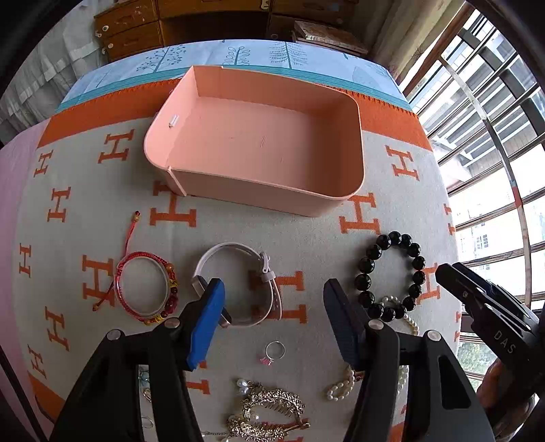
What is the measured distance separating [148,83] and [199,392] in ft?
1.23

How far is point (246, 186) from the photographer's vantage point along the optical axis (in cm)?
14.2

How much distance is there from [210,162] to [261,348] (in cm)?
17.2

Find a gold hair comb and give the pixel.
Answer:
[269, 411]

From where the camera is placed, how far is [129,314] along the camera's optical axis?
14.2 cm

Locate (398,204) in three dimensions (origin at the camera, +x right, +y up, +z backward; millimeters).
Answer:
(141, 30, -201)

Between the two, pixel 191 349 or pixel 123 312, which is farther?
pixel 123 312

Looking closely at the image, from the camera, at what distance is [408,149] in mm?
226

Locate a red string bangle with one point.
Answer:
[145, 289]

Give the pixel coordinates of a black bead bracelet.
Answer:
[392, 275]

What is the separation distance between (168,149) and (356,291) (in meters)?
0.22

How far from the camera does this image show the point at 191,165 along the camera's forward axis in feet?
0.59

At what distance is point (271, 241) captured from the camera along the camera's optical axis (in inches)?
6.90

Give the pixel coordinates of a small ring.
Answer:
(274, 350)

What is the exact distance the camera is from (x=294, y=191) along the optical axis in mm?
138

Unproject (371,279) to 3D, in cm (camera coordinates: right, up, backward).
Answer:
(9.4, -4.6, -17.8)

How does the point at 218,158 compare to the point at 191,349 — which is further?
the point at 218,158

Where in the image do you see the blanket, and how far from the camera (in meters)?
(307, 235), 0.180 meters

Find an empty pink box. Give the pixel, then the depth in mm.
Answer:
(259, 143), 193 mm

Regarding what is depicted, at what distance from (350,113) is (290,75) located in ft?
0.40

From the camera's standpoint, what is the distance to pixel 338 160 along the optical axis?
7.42 inches

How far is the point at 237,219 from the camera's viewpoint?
176 millimetres

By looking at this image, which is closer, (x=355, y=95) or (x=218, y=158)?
(x=218, y=158)
